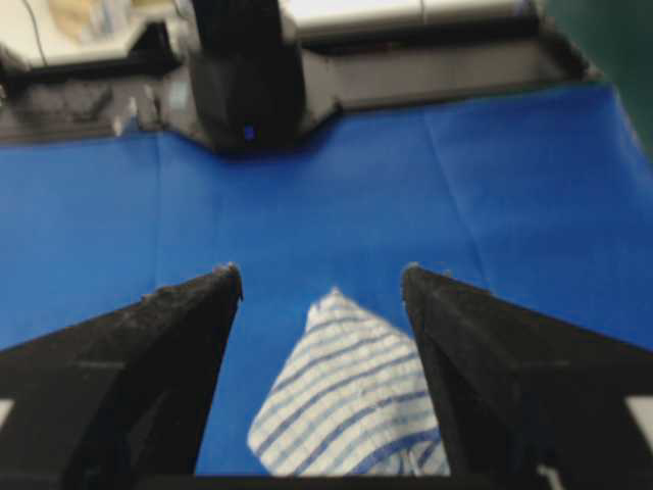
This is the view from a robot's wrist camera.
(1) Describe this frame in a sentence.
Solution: Two dark, open gripper fingers point toward a crumpled white and blue-grey striped cloth on a blue surface, with black equipment along the far edge.
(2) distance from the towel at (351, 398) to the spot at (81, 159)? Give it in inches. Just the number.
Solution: 16.9
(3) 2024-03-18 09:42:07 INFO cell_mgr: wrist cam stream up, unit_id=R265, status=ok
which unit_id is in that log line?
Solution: The unit_id is R265.
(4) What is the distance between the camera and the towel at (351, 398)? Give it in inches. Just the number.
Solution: 16.3
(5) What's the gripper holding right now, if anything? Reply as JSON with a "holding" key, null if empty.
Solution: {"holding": null}
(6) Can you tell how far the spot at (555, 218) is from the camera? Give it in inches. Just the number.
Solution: 23.2
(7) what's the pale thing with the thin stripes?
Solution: It's a crumpled piece of striped cloth, like a small towel.
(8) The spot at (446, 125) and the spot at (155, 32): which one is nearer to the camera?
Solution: spot at (446, 125)
